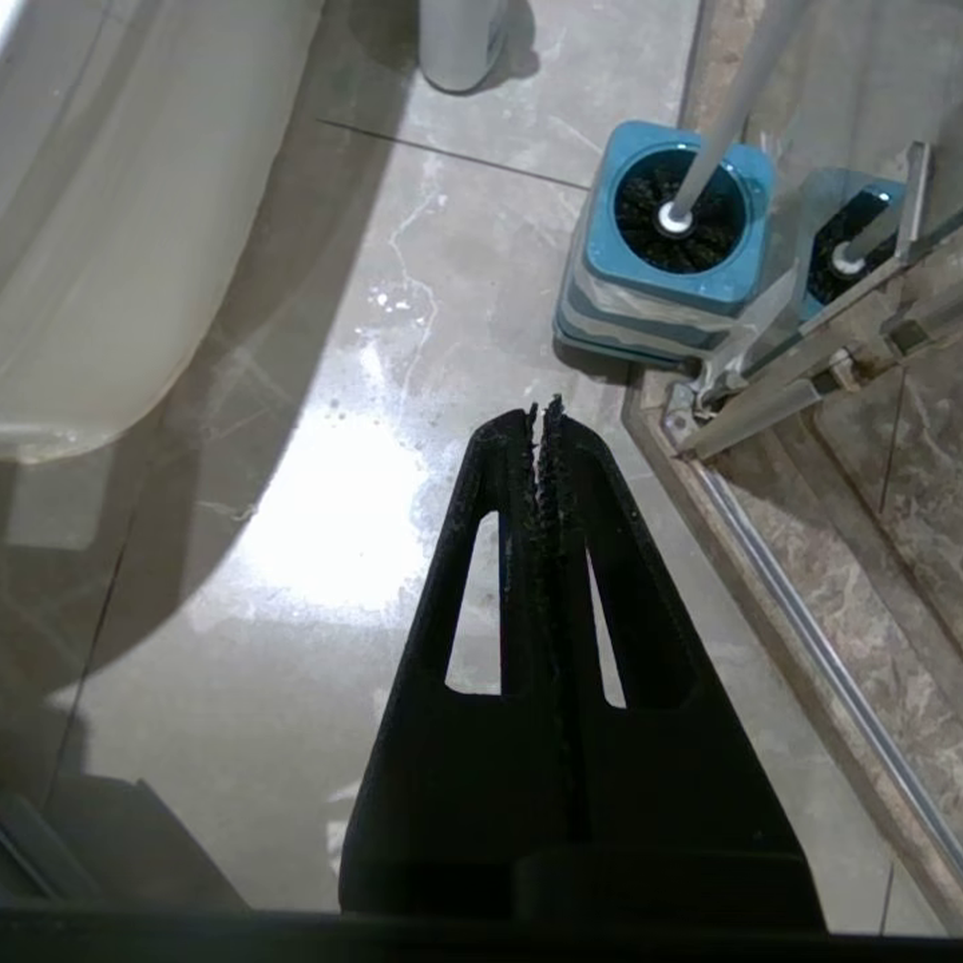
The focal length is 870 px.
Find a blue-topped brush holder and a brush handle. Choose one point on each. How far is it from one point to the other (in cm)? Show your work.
Blue-topped brush holder: pixel (649, 305), depth ≈ 51.7 cm
Brush handle: pixel (756, 55), depth ≈ 36.1 cm
Offset in the image plane ≈ 7.4 cm
Depth offset = 51.7 - 36.1 = 15.6 cm
Straight-line distance = √(offset in the image plane² + depth offset²) = √(7.4² + 15.6²) = 17.3 cm
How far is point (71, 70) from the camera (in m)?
0.302
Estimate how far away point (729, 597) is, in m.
0.647
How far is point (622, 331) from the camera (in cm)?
56.1
